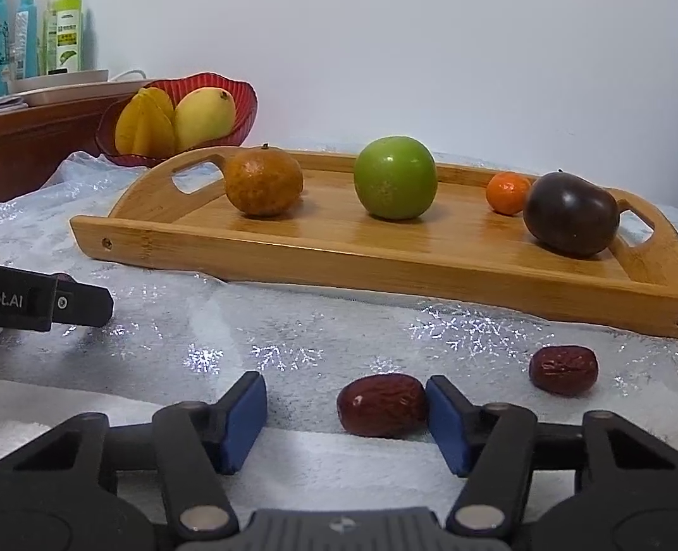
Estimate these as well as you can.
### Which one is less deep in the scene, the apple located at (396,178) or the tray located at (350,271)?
The tray is nearer.

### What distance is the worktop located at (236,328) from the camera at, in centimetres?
That's 21.0 centimetres.

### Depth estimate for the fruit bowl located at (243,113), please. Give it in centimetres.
The camera is 56.6 centimetres from the fruit bowl located at (243,113).

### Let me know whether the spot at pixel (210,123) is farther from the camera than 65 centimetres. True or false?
false

